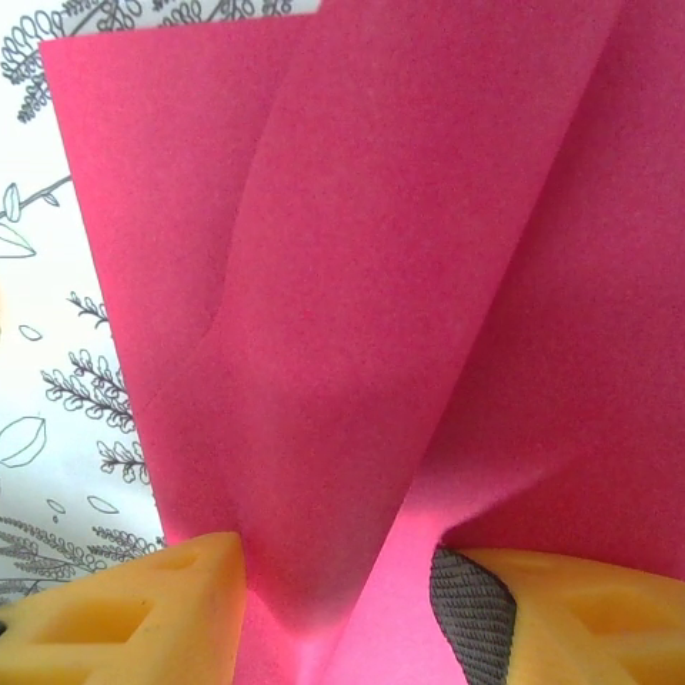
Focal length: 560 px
left or right of the jaws: the pink paper seen at (461,260) Answer: Right.
please estimate depth for the pink paper seen at (461,260)
(Unit: cm) Answer: 6.3 cm.
Please report the up or down distance, in the wrist camera image, between the gripper's pointing line and the pink paper seen at (461,260). (Unit: cm) Answer: Up: 5.3 cm.
